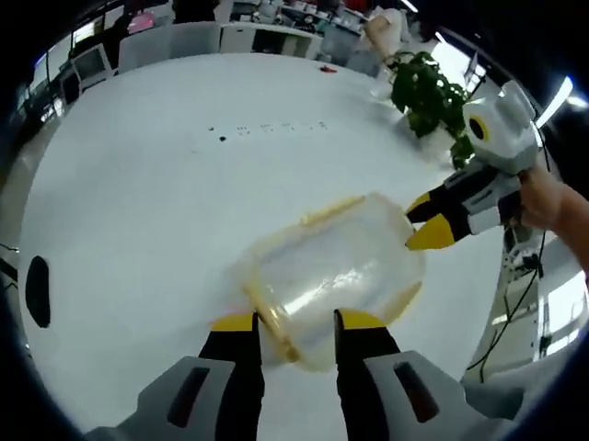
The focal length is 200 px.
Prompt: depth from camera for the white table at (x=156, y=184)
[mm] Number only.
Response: 199

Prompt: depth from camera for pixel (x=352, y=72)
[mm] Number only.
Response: 804

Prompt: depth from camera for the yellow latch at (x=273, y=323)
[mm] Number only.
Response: 118

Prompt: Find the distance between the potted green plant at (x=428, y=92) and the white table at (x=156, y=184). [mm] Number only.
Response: 621

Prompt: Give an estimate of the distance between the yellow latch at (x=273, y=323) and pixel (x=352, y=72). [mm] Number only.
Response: 1160

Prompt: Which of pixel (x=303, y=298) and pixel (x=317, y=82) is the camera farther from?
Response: pixel (x=317, y=82)

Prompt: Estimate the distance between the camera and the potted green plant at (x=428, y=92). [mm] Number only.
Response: 346

